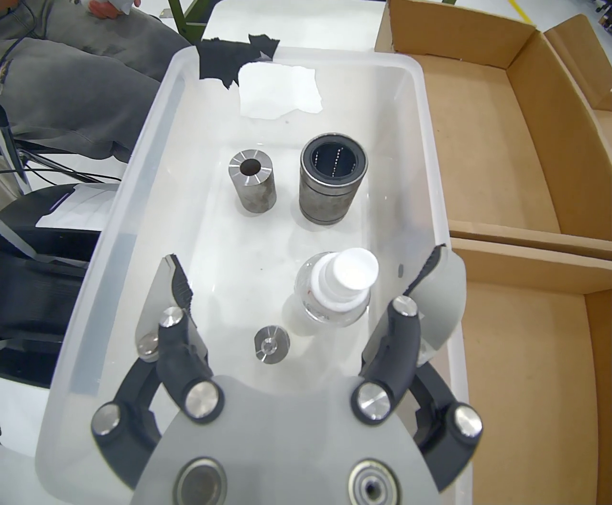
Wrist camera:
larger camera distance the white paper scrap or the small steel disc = white paper scrap
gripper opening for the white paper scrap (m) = 0.045
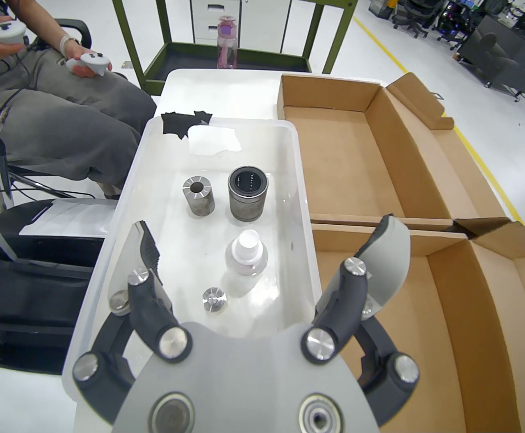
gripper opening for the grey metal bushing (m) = 0.036
